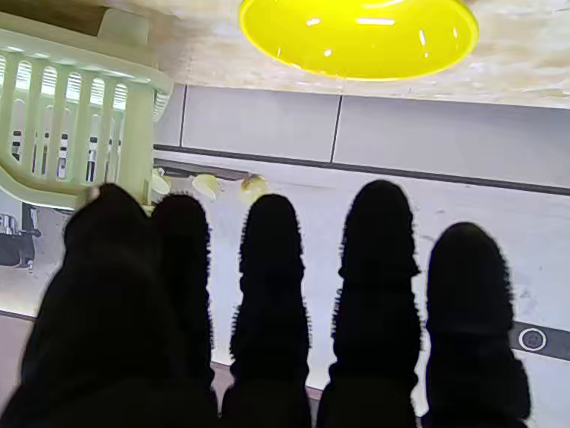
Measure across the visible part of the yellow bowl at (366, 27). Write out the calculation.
True span ≈ 14.4 cm
Edge pixels: (241, 27), (477, 27)
Apparent span = 477 - 241 = 236 px
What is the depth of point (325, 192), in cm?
57.6
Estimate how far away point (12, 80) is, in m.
0.347
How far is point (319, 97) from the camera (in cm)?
56.8
